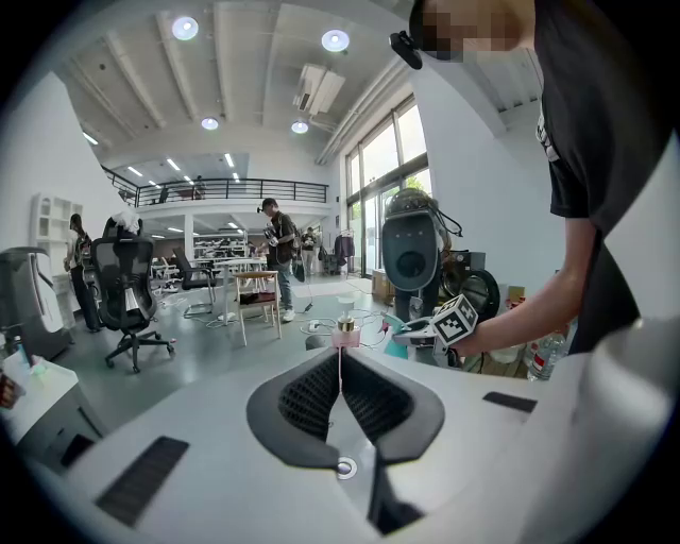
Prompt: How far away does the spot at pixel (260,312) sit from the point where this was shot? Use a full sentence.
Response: The camera depth at the spot at pixel (260,312) is 2.23 m.

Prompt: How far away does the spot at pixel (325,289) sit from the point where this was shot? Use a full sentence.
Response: The camera depth at the spot at pixel (325,289) is 3.70 m.

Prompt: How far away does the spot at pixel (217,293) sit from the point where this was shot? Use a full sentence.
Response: The camera depth at the spot at pixel (217,293) is 3.17 m.

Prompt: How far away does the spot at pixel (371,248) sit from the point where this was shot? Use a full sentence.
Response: The camera depth at the spot at pixel (371,248) is 4.83 m.

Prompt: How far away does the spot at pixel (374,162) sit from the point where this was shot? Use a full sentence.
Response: The camera depth at the spot at pixel (374,162) is 4.27 m.

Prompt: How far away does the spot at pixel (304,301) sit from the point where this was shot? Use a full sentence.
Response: The camera depth at the spot at pixel (304,301) is 2.83 m.

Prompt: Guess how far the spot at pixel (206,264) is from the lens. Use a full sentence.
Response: The image puts the spot at pixel (206,264) at a depth of 5.09 m.

